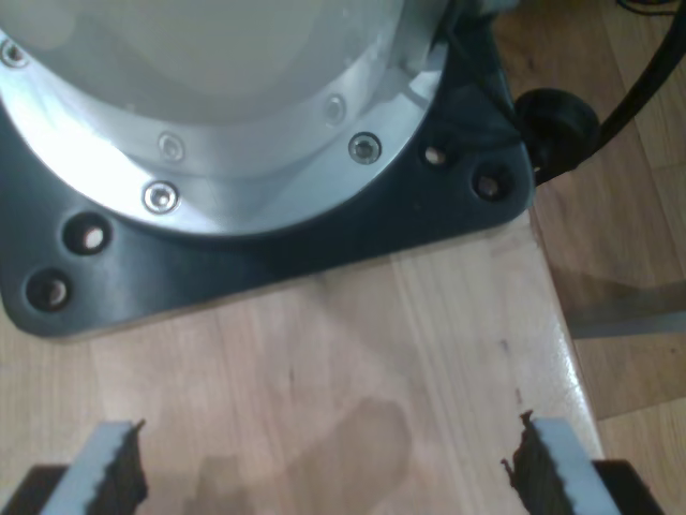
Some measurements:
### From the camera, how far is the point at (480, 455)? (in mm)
about 180 mm

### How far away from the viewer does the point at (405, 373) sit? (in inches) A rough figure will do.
about 7 in

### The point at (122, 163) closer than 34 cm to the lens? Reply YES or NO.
YES

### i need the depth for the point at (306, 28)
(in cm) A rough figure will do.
about 8 cm

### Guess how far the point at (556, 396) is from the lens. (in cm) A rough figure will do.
about 18 cm

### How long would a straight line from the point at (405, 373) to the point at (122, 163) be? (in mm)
about 92 mm

